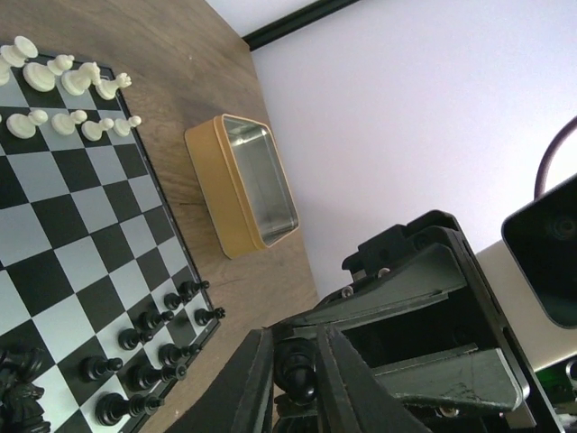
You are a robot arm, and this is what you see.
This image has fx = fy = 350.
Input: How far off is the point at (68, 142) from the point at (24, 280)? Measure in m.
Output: 0.11 m
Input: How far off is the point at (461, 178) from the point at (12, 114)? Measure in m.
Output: 0.75 m
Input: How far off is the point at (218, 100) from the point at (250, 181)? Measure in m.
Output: 0.14 m
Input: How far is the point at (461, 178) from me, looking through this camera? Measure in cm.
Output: 75 cm
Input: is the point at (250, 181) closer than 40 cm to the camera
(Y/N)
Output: N
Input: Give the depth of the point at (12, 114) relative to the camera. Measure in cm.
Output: 23 cm
